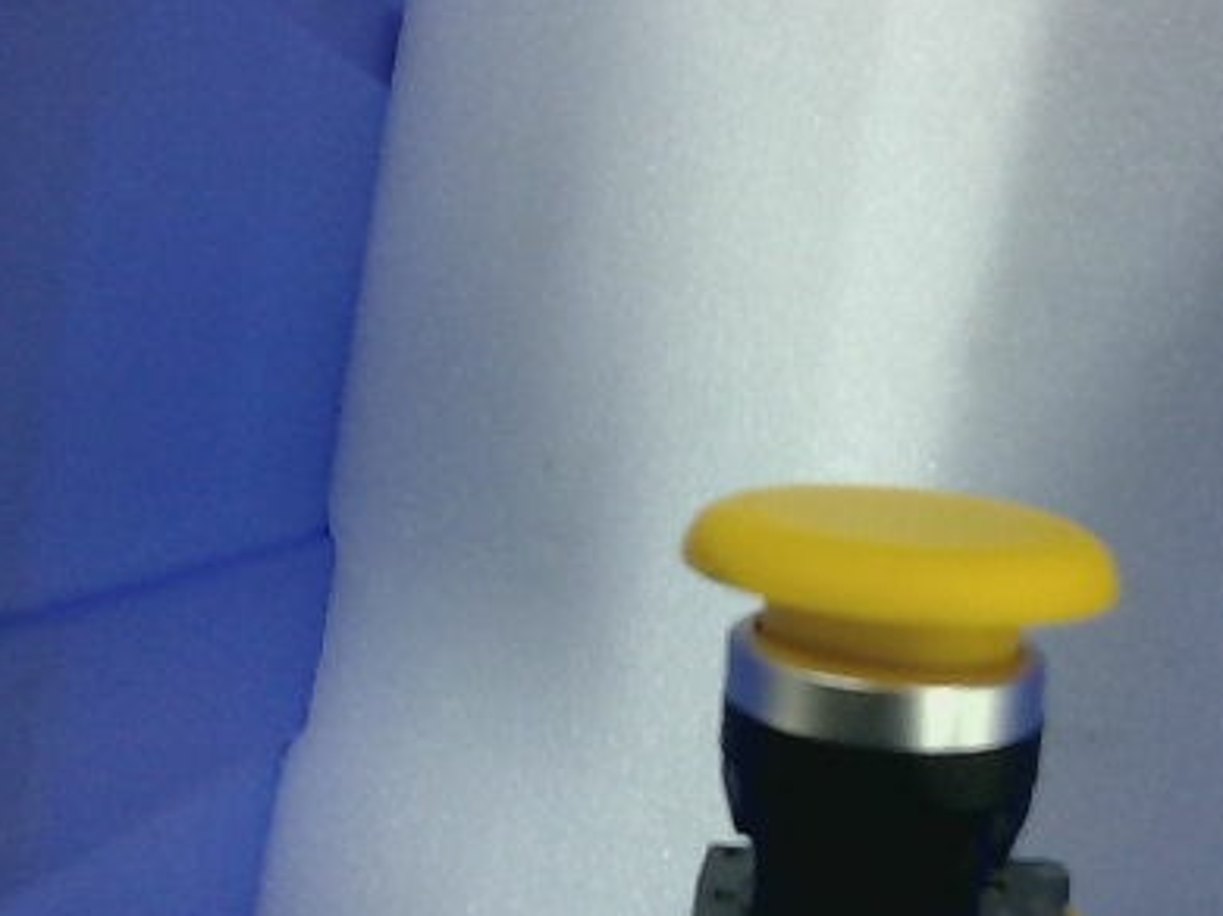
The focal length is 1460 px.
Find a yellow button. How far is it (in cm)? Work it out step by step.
Position in the image: (876, 575)
Endpoints: (696, 565), (1114, 599)
Span in pixels = sqrt((1114 - 696)^2 + (599 - 565)^2) = 419 px
Physical span: about 4.2 cm
Depth = focal length * physical span / span in pixels = 1460 * 4.2 / 419 = 14.6 cm
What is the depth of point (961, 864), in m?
0.137
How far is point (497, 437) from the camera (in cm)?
23.4
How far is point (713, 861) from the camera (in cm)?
15.3
